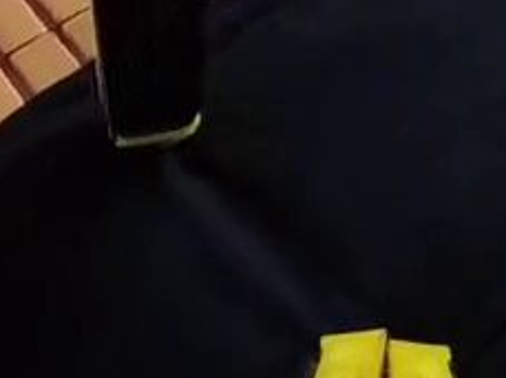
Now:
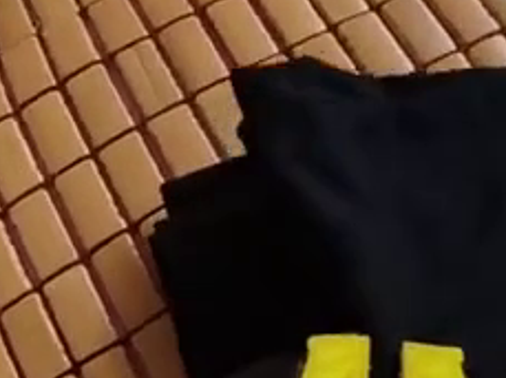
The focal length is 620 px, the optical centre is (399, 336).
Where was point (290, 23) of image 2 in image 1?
[58, 2]
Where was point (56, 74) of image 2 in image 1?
out of view
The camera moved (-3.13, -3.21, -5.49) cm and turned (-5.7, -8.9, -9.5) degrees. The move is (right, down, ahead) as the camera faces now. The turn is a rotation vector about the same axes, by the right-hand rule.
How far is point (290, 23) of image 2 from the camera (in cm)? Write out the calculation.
Match in image 1: (58, 2)
Lens distortion: too large to triangulate
Depth by eye ≈ 27.6 cm
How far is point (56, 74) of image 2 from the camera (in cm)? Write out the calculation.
Match in image 1: out of view, so can't triangulate
Depth by eye ≈ 25.9 cm
